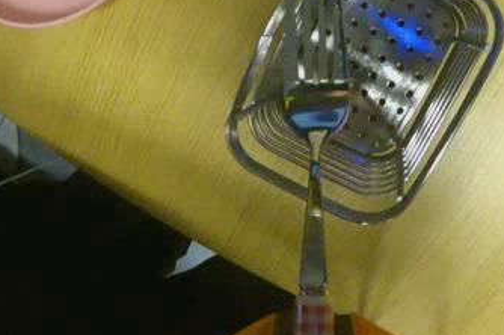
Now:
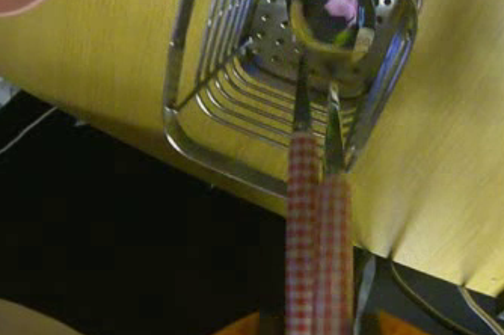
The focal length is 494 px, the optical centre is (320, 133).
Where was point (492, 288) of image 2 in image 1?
out of view
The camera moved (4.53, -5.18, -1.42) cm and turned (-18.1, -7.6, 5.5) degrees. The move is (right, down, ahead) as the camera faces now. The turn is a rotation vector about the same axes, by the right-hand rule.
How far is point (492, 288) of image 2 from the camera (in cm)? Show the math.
Same point in image 1: out of view, so can't triangulate
Depth ≈ 33.0 cm
